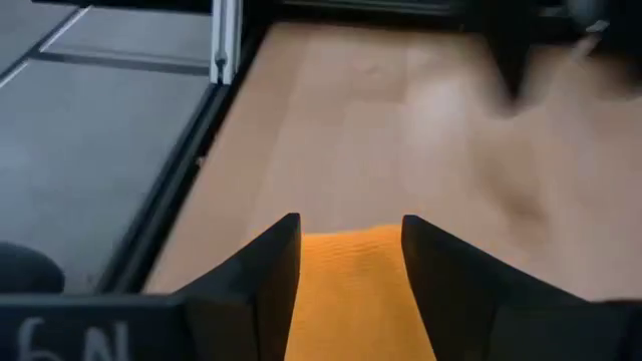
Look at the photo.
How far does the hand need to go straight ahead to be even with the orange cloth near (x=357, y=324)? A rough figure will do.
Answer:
24 mm.
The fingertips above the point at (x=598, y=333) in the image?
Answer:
Yes.
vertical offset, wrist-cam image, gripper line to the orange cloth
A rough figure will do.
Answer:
61 mm down.
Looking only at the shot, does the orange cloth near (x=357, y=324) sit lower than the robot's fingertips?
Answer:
Yes.
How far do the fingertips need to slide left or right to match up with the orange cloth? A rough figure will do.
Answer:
6 mm right.
